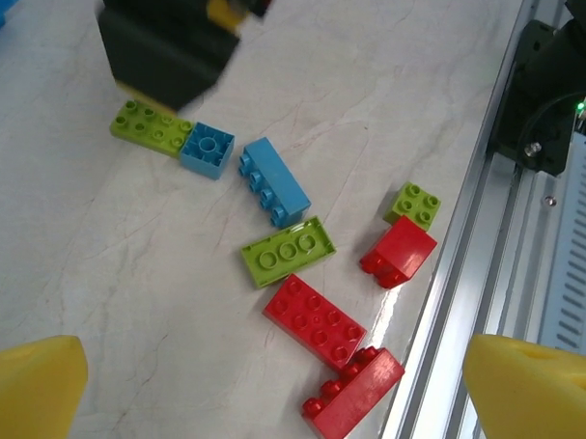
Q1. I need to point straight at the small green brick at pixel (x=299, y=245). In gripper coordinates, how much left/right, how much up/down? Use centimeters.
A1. right: 2.0 and down: 7.1

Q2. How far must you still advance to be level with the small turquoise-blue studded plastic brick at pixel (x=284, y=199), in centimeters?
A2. 17.6

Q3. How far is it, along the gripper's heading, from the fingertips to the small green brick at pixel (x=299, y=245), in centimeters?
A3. 17.0

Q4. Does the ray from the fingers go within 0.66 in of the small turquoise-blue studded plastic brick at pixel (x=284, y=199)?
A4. No.

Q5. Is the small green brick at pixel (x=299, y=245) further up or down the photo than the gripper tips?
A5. Up.

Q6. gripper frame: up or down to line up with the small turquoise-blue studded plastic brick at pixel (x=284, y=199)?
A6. down

